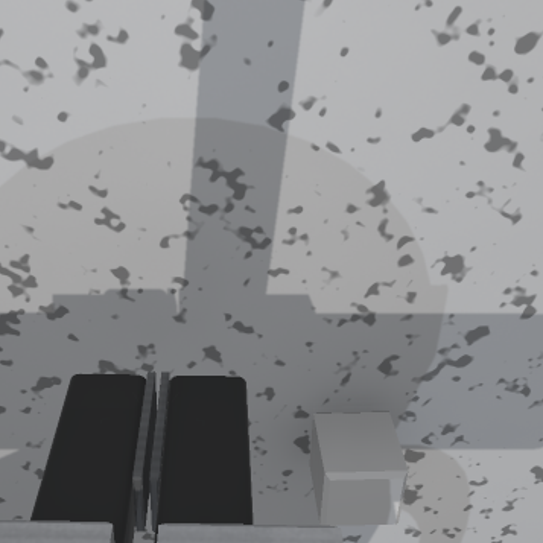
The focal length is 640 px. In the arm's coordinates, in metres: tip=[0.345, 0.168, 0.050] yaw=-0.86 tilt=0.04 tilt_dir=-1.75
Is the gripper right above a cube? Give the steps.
Cube: pixel (356, 469)
Spot straight below the gripper: (167, 284)
Gap right in the image: about 0.045 m
Gap up in the image: about -0.041 m
Image right, in the arm's axes = (cos(yaw), sin(yaw)) = (cos(-0.86), sin(-0.86)) = (0.652, -0.758)
Image up, in the arm's axes = (-sin(yaw), cos(yaw)) = (0.758, 0.652)
Move = gap right * image right + gap up * image up = 0.045 * (0.652, -0.758) + (-0.041) * (0.758, 0.652) = (-0.002, -0.061) m
New position = tip + move = (0.345, 0.168) + (-0.002, -0.061) = (0.343, 0.107) m
Length of the move = sqrt((-0.002)^2 + (-0.061)^2) = 0.061 m
Lined up (within 0.02 m)? 0.061 >= 0.02, so no
